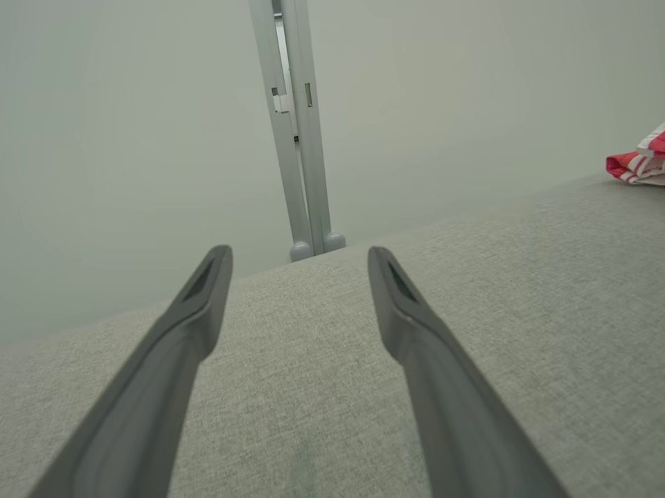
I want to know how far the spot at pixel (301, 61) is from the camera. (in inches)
Approx. 19.6 in
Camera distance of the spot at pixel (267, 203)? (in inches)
Approx. 22.4 in
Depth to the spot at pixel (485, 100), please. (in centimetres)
Approx. 65.3 cm
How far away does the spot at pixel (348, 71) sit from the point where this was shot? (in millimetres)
Approx. 531 mm
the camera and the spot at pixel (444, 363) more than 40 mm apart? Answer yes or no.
Yes
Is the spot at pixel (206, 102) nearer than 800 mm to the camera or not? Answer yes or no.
Yes
